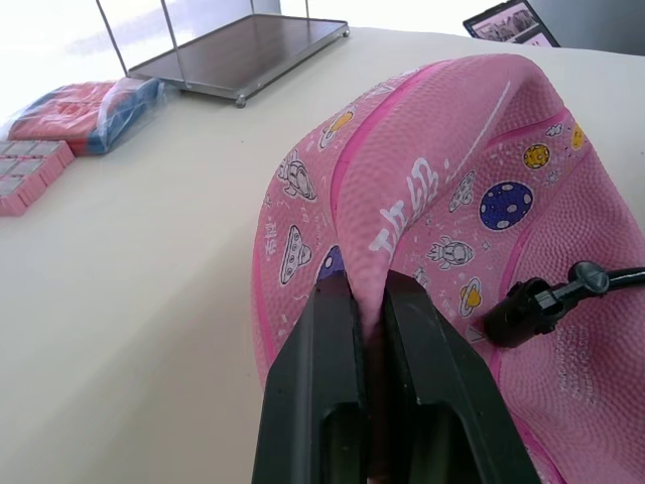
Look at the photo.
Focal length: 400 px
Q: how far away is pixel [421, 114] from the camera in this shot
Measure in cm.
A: approximately 9.9 centimeters
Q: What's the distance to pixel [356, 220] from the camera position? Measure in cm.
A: approximately 8.0 centimeters
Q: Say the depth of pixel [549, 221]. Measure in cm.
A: approximately 17.4 centimeters
